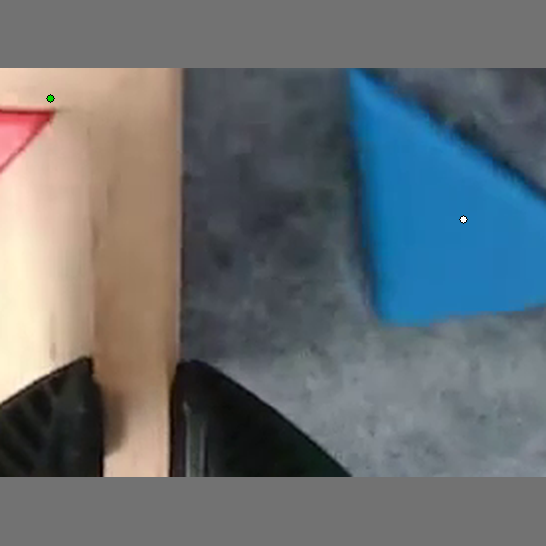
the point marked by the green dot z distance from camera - 101 millimeters
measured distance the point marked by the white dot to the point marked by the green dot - 52 millimeters
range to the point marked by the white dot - 111 millimeters
